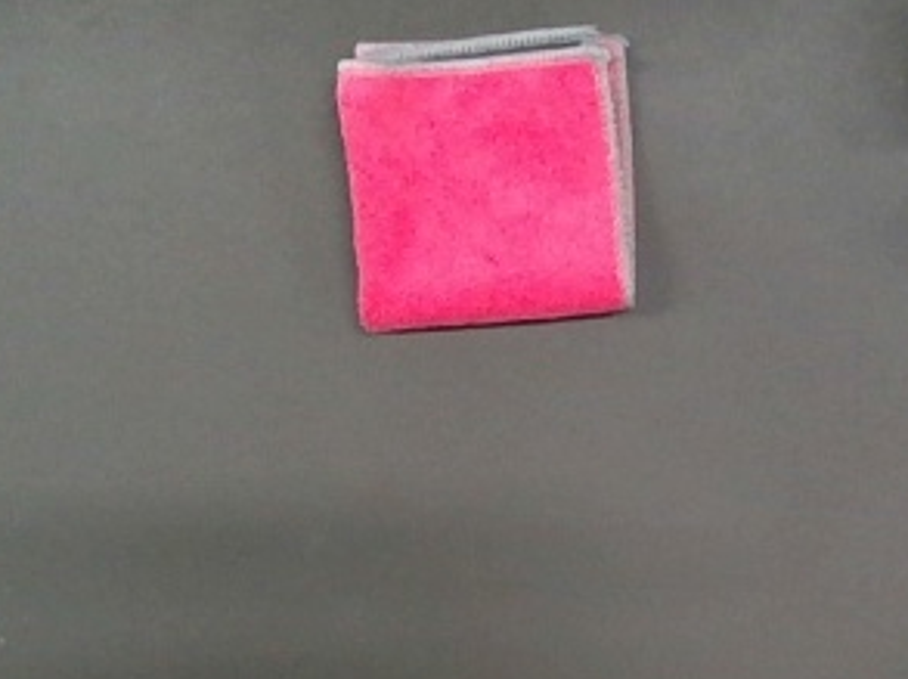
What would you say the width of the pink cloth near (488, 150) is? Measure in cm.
12.0 cm
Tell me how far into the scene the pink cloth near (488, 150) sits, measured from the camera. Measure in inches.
20.2 in
